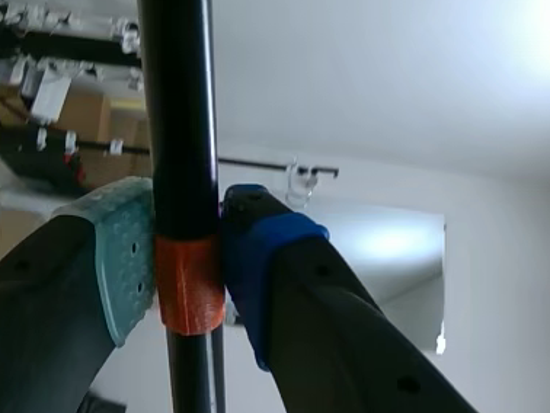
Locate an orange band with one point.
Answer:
(188, 291)

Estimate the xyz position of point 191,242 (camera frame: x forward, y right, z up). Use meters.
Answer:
(0.106, -0.016, -0.007)

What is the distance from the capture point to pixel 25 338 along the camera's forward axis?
0.072m

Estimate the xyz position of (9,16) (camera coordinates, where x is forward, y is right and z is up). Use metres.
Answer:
(1.639, -0.798, 0.570)

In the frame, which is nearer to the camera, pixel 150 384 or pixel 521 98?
pixel 521 98

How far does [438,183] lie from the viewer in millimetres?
2578

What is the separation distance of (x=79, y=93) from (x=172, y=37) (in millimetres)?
2299

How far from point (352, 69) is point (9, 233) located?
1.317m

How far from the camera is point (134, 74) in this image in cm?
183.5

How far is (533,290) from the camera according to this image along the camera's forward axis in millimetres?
2455

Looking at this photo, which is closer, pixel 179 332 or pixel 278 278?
pixel 278 278

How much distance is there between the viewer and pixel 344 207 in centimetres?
252.7

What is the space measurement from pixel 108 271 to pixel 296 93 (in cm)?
207.1

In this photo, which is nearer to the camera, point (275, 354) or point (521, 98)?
point (275, 354)

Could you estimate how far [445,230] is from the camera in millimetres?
2517

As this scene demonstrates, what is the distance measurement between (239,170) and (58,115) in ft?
2.689

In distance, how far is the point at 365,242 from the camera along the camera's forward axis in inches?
98.14

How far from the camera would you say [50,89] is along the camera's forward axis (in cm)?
196.7
